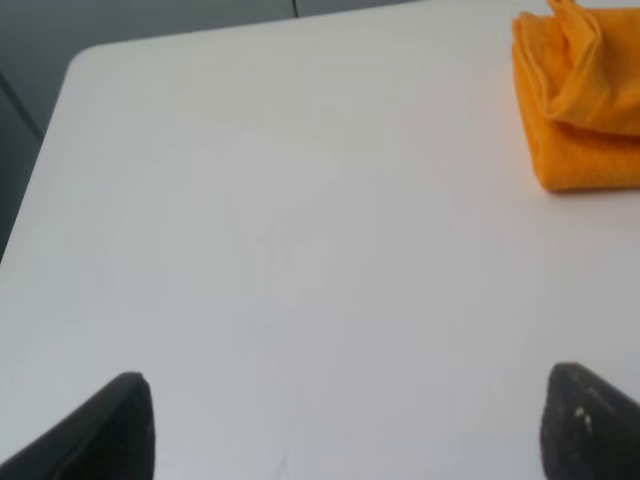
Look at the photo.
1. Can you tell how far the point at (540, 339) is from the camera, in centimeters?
40.2 cm or so.
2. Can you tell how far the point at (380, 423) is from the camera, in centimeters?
37.8 cm or so.
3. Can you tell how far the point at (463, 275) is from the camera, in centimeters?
43.7 cm or so.
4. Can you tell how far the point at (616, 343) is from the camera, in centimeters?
39.7 cm or so.
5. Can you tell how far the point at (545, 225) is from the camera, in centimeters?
45.6 cm or so.
